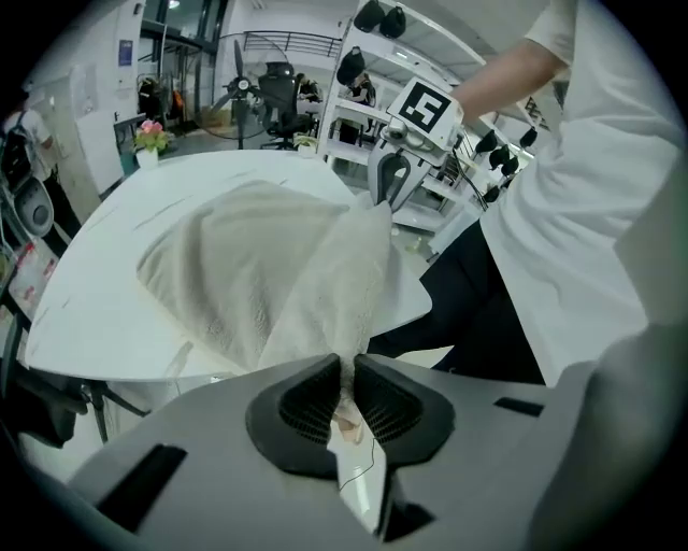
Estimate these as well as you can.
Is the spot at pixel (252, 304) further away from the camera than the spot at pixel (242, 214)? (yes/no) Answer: No
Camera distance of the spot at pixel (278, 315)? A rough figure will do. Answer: 143 millimetres
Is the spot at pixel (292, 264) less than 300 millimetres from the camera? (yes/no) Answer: Yes
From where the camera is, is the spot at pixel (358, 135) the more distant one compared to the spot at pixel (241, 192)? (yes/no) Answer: Yes
